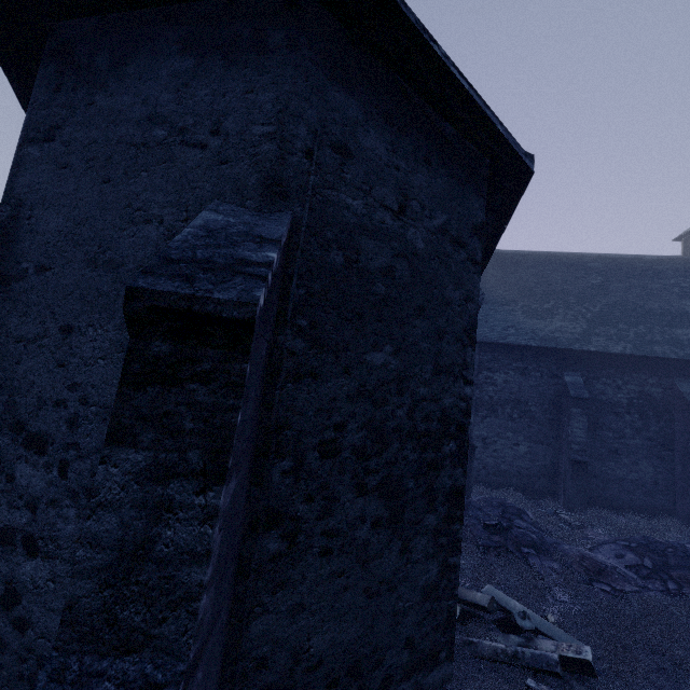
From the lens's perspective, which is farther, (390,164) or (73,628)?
(390,164)

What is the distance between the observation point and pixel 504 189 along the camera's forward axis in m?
5.44

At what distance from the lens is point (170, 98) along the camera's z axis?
3334 mm

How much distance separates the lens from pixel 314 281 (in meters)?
3.20

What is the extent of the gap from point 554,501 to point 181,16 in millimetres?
17856

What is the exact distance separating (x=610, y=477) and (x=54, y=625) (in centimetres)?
1837

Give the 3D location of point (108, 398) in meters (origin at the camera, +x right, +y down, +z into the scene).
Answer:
(-2.00, 0.45, 2.92)

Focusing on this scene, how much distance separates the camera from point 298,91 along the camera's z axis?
3.17 m

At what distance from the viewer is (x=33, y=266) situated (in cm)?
333

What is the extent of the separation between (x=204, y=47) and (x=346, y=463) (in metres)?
4.26

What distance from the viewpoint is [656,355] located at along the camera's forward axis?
14648 mm

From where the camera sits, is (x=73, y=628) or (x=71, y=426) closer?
(x=73, y=628)

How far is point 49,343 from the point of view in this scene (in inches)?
124

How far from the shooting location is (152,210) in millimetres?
3154

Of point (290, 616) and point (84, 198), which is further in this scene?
point (84, 198)

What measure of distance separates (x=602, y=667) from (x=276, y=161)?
25.0ft

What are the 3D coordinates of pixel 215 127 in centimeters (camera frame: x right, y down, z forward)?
(-119, -199, 317)

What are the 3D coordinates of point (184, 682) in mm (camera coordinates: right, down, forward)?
(-736, 1555, 1587)

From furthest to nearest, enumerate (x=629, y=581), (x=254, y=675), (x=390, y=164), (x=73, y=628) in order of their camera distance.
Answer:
(x=629, y=581) → (x=390, y=164) → (x=254, y=675) → (x=73, y=628)

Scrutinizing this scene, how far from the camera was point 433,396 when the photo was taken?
13.7 ft

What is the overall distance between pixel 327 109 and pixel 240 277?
2.38 metres

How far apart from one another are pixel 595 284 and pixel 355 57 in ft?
64.2

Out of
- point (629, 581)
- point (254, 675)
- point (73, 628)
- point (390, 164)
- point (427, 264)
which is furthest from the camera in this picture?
point (629, 581)
